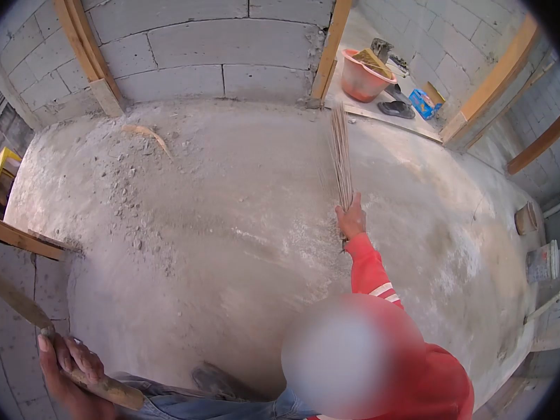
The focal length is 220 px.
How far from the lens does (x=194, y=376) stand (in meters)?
0.44

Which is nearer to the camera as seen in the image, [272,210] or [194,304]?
[194,304]

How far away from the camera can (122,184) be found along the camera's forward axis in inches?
25.56

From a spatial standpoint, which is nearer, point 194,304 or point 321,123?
point 194,304

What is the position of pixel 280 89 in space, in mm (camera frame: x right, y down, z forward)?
(6, -496, 790)

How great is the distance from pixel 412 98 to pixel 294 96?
2.624 feet

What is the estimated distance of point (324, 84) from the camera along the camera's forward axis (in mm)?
742

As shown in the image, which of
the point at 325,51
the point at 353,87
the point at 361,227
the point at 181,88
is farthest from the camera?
the point at 353,87

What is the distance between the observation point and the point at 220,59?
63.3cm

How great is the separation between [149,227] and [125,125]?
0.55 meters

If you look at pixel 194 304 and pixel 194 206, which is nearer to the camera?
pixel 194 304

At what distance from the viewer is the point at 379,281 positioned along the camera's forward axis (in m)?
0.44

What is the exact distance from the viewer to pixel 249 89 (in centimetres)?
79.0

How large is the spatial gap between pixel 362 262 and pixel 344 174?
0.27 meters

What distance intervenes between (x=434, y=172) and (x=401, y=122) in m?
0.31

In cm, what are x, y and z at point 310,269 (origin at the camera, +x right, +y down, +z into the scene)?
(9.5, 18.0, 63.6)

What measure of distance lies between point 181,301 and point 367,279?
517 millimetres

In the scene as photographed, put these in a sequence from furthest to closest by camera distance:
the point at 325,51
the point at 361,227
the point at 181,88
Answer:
the point at 181,88
the point at 325,51
the point at 361,227

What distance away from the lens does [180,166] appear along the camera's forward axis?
0.70 m

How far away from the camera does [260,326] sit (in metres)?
0.56

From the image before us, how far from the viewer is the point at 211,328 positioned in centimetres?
53.4

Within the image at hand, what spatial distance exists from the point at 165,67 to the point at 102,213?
2.062 feet

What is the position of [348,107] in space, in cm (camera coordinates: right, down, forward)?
(32.9, -48.1, 89.2)
